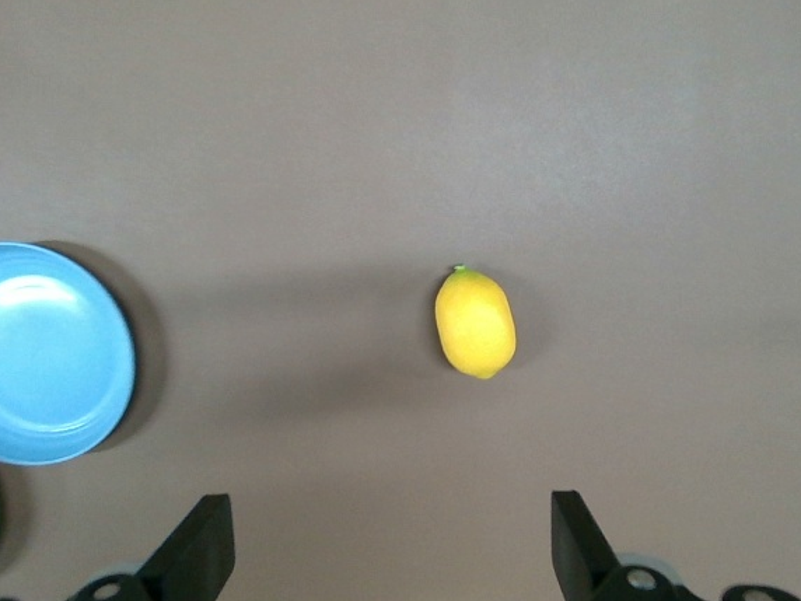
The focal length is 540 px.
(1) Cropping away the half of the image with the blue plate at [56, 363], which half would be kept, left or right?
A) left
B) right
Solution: B) right
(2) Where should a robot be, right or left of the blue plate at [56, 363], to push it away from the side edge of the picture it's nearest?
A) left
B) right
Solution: A) left
